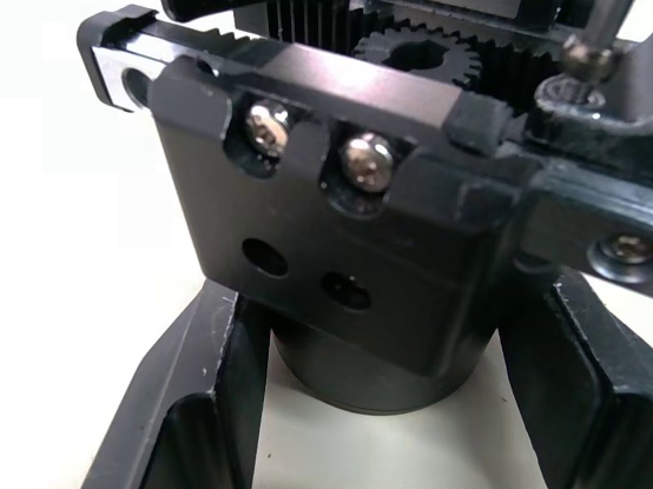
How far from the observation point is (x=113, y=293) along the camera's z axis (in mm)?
105

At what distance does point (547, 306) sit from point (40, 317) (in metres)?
0.100

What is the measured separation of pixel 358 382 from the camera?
7.7 centimetres

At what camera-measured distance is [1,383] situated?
92 millimetres

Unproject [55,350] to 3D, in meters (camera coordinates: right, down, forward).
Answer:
(-0.055, 0.022, 0.097)

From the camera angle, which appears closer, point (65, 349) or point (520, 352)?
point (520, 352)

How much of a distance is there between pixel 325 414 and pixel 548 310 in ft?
0.151

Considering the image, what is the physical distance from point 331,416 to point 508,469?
0.109 feet

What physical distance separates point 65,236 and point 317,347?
0.077 metres

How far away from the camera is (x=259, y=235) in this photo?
2.24 inches

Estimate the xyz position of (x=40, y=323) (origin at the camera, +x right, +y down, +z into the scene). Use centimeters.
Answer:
(-6.1, 1.7, 10.1)

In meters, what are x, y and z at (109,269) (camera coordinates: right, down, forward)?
(-0.050, 0.006, 0.110)

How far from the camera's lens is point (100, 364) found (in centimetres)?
9.5

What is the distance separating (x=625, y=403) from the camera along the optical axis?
0.058m

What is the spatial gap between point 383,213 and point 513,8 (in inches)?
1.53

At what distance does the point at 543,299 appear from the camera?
69 millimetres

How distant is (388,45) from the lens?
61 millimetres

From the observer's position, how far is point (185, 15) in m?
0.067

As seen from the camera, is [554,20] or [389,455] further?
[389,455]

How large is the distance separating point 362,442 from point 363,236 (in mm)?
52
